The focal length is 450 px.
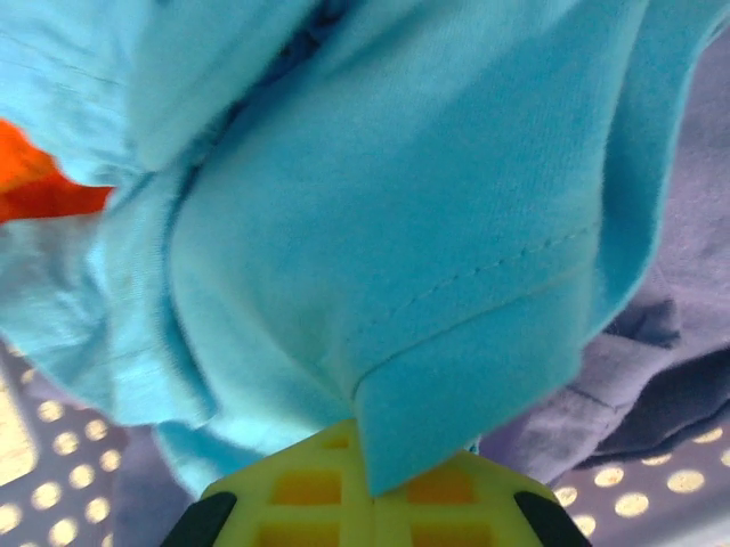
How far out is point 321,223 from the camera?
81 mm

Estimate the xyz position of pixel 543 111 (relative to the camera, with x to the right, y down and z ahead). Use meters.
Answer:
(0.028, -0.026, 0.070)

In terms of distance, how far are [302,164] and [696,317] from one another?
0.349 ft

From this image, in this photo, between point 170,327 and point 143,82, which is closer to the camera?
point 143,82

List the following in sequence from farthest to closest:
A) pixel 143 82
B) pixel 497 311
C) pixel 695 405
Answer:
1. pixel 695 405
2. pixel 143 82
3. pixel 497 311

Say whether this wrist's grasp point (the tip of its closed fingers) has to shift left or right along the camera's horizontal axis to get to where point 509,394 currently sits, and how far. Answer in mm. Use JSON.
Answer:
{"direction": "right", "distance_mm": 19}

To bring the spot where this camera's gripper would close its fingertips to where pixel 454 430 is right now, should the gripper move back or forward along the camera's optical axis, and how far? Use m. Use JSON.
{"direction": "back", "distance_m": 0.028}

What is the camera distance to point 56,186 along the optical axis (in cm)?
18.3

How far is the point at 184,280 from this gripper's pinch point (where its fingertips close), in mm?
58

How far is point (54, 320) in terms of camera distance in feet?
0.548

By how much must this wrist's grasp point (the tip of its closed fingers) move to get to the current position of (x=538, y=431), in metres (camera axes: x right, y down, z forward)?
(0.046, 0.007, 0.028)

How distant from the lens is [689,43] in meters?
0.078

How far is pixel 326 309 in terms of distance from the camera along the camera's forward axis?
0.079m

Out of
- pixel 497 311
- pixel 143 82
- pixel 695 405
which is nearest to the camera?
pixel 497 311

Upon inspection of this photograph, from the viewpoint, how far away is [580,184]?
0.068 metres

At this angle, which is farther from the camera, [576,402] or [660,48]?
[576,402]

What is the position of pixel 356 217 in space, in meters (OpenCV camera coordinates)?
(-0.002, -0.011, 0.078)

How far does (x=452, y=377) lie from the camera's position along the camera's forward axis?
6.6 cm

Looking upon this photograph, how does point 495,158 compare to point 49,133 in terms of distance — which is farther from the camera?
point 49,133

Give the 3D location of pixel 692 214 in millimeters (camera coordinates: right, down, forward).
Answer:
(82, -16, 111)

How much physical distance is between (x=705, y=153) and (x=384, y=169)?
9.1cm

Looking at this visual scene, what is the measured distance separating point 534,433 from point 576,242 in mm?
73

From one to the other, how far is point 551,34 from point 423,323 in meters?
0.051

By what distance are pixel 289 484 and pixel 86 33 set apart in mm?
102

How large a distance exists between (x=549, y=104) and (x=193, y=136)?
0.249 feet

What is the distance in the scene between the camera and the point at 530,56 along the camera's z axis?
72 mm

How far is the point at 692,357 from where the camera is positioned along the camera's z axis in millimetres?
118
